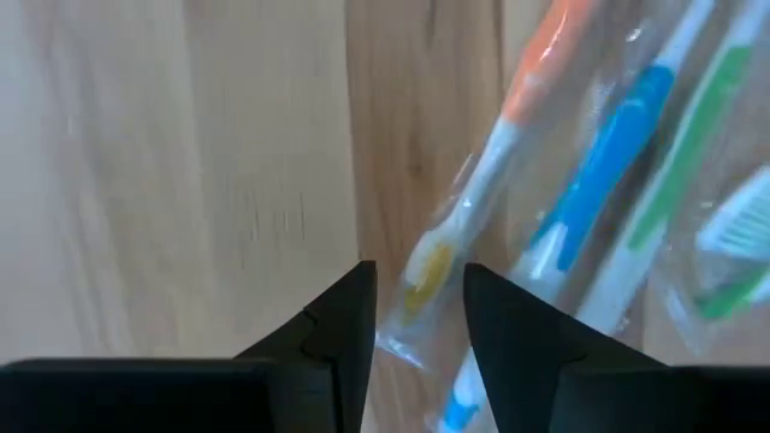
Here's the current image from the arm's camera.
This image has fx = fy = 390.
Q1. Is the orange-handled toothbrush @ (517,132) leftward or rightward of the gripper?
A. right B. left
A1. A

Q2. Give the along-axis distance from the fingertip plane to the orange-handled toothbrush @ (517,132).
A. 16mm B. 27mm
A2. A

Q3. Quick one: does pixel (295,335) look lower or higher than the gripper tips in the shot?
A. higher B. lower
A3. B

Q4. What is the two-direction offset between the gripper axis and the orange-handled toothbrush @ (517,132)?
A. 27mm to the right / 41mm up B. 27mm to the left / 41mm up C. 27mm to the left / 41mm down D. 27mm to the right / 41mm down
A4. A

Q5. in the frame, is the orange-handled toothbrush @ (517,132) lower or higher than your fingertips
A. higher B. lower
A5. A

